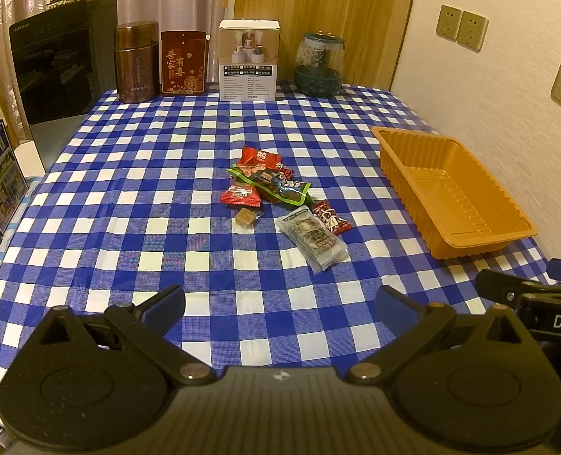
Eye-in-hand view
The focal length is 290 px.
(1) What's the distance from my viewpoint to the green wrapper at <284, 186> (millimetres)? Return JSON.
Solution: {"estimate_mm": 380}
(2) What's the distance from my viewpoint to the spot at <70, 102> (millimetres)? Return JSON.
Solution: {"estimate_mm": 702}
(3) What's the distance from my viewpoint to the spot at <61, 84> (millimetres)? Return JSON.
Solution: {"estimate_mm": 646}
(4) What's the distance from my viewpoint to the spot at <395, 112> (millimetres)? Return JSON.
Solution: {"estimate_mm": 698}
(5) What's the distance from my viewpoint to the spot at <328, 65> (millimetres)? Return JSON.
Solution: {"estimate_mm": 629}
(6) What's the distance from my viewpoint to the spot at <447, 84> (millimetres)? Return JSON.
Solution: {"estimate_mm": 580}
